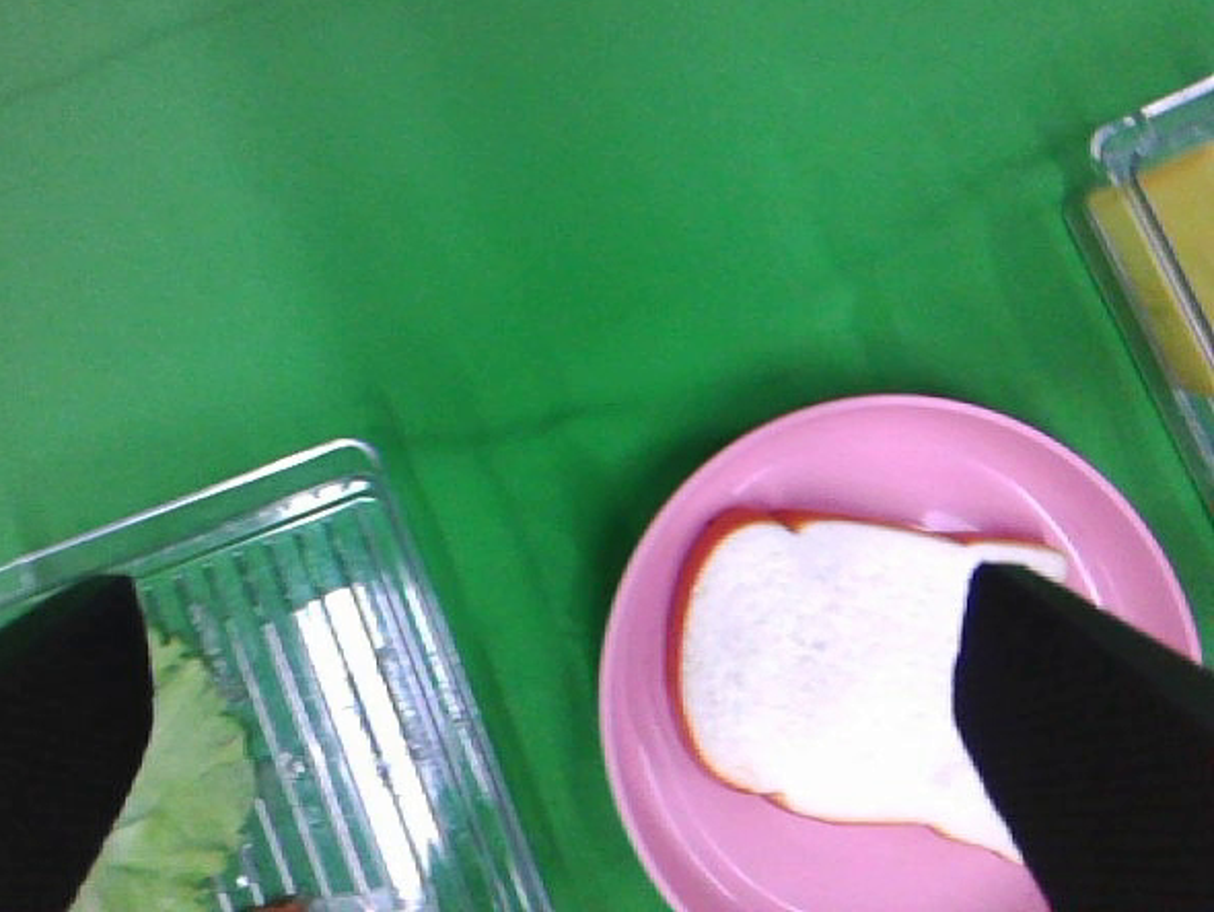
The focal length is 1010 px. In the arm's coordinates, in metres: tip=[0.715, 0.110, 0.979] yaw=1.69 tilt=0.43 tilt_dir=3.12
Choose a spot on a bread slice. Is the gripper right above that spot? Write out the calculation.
Bread slice: pixel (817, 624)
Where the gripper would land: (489, 504)
Error right in the image ~ 0.112 m
Error up in the image ~ -0.038 m
Image right, in the arm's axes = (cos(yaw), sin(yaw)) = (cos(1.69), sin(1.69)) = (-0.119, 0.993)
Image up, in the arm's axes = (-sin(yaw), cos(yaw)) = (-0.993, -0.119)
Move = error right * image right + error up * image up = 0.112 * (-0.119, 0.993) + (-0.038) * (-0.993, -0.119) = (0.024, 0.116) m
Goal = tip + move = (0.715, 0.110) + (0.024, 0.116) = (0.739, 0.226) m
Distance to move = sqrt(0.024**2 + 0.116**2) = 0.118 m
Lined up (within 0.02 m)? 0.118 >= 0.02, so no
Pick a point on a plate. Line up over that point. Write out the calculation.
Plate: pixel (937, 464)
Where the gripper would land: (489, 504)
Error right in the image ~ 0.160 m
Error up in the image ~ 0.018 m
Image right, in the arm's axes = (cos(yaw), sin(yaw)) = (cos(1.69), sin(1.69)) = (-0.119, 0.993)
Image up, in the arm's axes = (-sin(yaw), cos(yaw)) = (-0.993, -0.119)
Move = error right * image right + error up * image up = 0.160 * (-0.119, 0.993) + 0.018 * (-0.993, -0.119) = (-0.037, 0.157) m
Goal = tip + move = (0.715, 0.110) + (-0.037, 0.157) = (0.678, 0.267) m
Distance to move = sqrt((-0.037)**2 + 0.157**2) = 0.161 m
Lined up already (within 0.02 m)? 0.161 >= 0.02, so no
